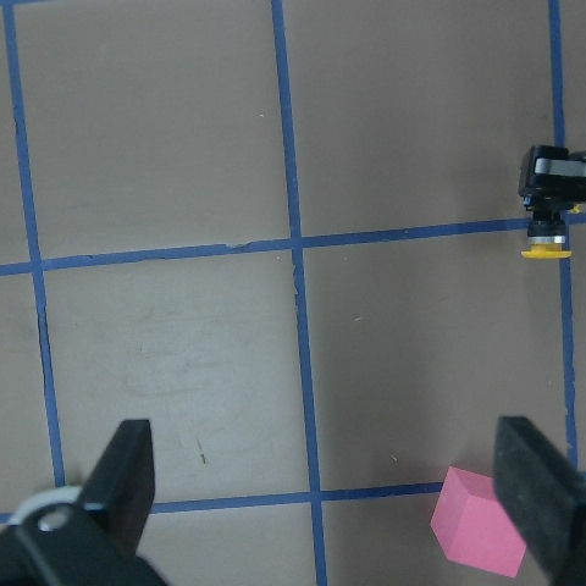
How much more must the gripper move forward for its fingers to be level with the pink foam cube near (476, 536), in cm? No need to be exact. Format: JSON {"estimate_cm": 28}
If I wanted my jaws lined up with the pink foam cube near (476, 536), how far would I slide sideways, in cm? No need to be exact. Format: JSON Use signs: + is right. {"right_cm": 14}
